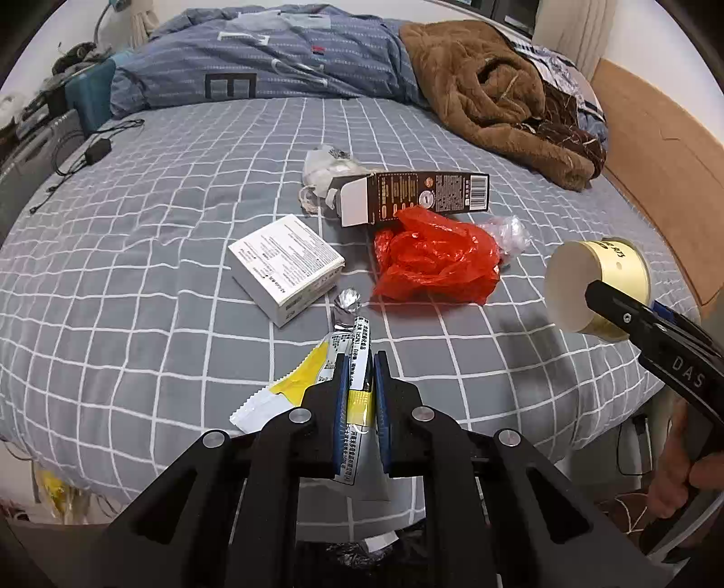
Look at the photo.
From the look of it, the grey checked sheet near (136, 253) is 22.7 cm from the camera.
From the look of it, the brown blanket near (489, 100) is 51.7 cm from the camera.
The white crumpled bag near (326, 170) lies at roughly 30.8 cm from the camera.
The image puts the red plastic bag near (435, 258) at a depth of 19.9 cm.
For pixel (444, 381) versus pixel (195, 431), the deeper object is pixel (444, 381).
